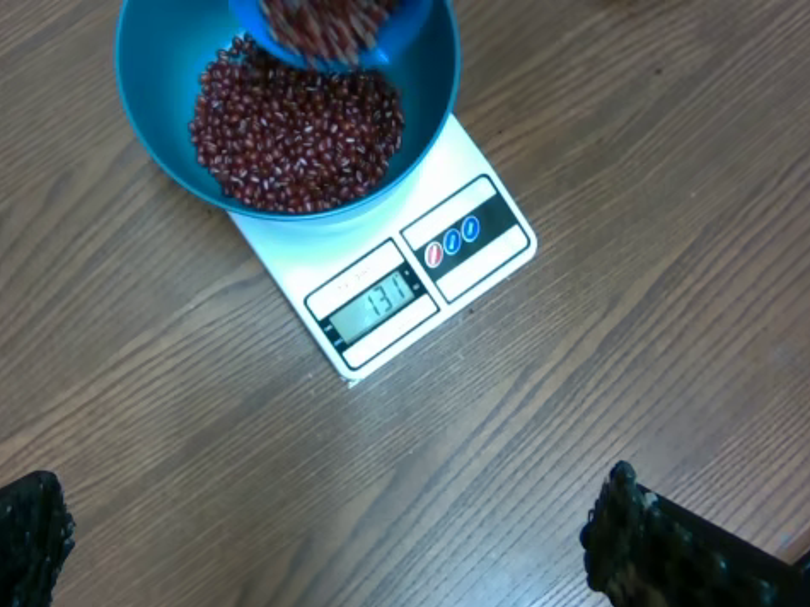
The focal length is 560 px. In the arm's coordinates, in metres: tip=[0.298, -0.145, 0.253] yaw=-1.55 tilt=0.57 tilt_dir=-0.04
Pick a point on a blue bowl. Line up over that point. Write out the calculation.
Blue bowl: at (173, 31)
Going straight down, the gripper lands at: (323, 407)
Offset right in the image ≈ -0.086 m
Offset up in the image ≈ 0.207 m
Image right, in the arm's axes = (cos(yaw), sin(yaw)) = (cos(-1.55), sin(-1.55)) = (0.021, -1.000)
Image up, in the arm's axes = (-sin(yaw), cos(yaw)) = (1.000, 0.021)
Move = offset right × image right + offset up × image up = -0.086 × (0.021, -1.000) + 0.207 × (1.000, 0.021) = (0.205, 0.090) m
Goal = tip + move = (0.298, -0.145) + (0.205, 0.090) = (0.503, -0.055) m
Distance to move = √(0.205² + 0.090²) = 0.224 m
Lined up before the move (within 0.02 m)? 0.224 ≥ 0.02, so no
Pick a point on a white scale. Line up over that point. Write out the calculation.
White scale: at (381, 270)
Going straight down, the gripper lands at: (323, 407)
Offset right in the image ≈ 0.035 m
Offset up in the image ≈ 0.085 m
Image right, in the arm's axes = (cos(yaw), sin(yaw)) = (cos(-1.55), sin(-1.55)) = (0.021, -1.000)
Image up, in the arm's axes = (-sin(yaw), cos(yaw)) = (1.000, 0.021)
Move = offset right × image right + offset up × image up = 0.035 × (0.021, -1.000) + 0.085 × (1.000, 0.021) = (0.086, -0.033) m
Goal = tip + move = (0.298, -0.145) + (0.086, -0.033) = (0.384, -0.178) m
Distance to move = √(0.086² + (-0.033)²) = 0.092 m
Lined up before the move (within 0.02 m)? 0.092 ≥ 0.02, so no
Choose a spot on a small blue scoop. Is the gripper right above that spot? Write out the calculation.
Small blue scoop: at (403, 24)
Going straight down, the gripper lands at: (323, 407)
Offset right in the image ≈ 0.031 m
Offset up in the image ≈ 0.168 m
Image right, in the arm's axes = (cos(yaw), sin(yaw)) = (cos(-1.55), sin(-1.55)) = (0.021, -1.000)
Image up, in the arm's axes = (-sin(yaw), cos(yaw)) = (1.000, 0.021)
Move = offset right × image right + offset up × image up = 0.031 × (0.021, -1.000) + 0.168 × (1.000, 0.021) = (0.169, -0.027) m
Goal = tip + move = (0.298, -0.145) + (0.169, -0.027) = (0.467, -0.172) m
Distance to move = √(0.169² + (-0.027)²) = 0.171 m
Lined up (within 0.02 m)? 0.171 ≥ 0.02, so no
